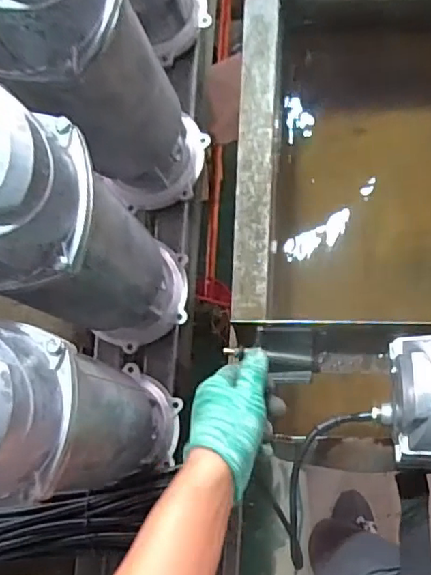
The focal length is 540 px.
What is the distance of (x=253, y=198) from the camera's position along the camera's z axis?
67.2 centimetres

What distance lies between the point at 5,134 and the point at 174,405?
1.055 feet

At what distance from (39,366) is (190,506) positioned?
15.4 centimetres

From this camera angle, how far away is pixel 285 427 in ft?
2.39

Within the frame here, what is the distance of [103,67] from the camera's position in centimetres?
49.2

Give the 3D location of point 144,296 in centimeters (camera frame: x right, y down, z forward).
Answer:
(-6.6, 1.4, 56.6)

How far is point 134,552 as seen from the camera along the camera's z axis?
397 millimetres

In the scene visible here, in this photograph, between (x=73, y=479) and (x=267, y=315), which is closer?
(x=73, y=479)

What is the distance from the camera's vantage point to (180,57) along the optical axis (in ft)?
2.47

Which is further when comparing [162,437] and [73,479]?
[162,437]

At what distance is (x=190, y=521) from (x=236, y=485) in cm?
5.7

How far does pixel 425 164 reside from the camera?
2.669 feet

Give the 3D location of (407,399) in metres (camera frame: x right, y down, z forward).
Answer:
(0.165, 0.097, 0.442)

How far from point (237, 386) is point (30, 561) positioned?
328mm

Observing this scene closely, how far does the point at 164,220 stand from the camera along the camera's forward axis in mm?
694

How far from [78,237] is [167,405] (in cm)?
24.6

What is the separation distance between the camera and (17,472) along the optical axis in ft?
1.19

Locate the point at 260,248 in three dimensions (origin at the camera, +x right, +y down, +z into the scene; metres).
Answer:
(0.055, -0.039, 0.653)

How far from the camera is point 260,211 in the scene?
0.67 m
